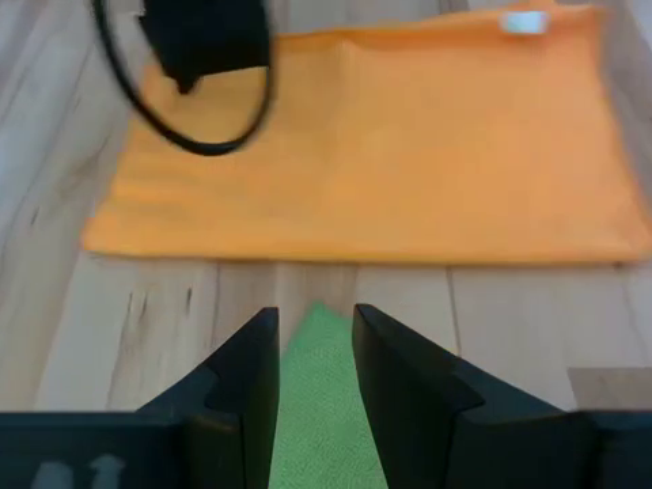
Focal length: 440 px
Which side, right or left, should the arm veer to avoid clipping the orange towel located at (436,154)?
left

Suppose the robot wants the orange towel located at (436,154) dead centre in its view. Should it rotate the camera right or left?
right

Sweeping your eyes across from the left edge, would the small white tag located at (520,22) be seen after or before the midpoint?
after

